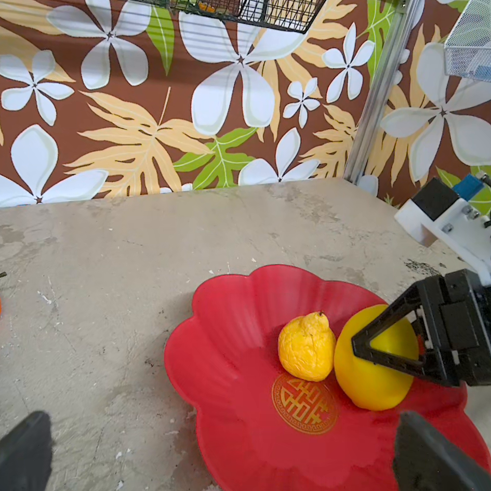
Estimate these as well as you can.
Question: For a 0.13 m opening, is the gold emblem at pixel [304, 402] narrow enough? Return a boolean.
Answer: true

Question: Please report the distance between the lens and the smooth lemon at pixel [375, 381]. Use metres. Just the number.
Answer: 0.290

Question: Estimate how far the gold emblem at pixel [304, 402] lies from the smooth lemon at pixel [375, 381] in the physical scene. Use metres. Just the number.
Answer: 0.065

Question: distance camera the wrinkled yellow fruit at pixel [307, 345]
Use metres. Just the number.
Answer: 0.319

